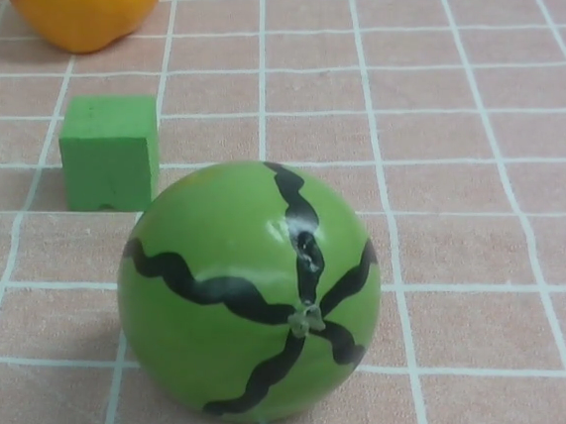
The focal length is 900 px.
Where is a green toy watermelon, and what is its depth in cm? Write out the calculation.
Pixel: (249, 273)
Edge pixels: (118, 291), (379, 291)
Span in pixels = 379 − 118 = 261 px
Physical span ≈ 7.1 cm
Depth = focal length × physical span ÷ span in pixels = 900 × 7.1 ÷ 261 = 24.5 cm
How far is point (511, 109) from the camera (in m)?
0.395
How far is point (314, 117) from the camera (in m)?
0.401
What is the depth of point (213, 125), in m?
0.403
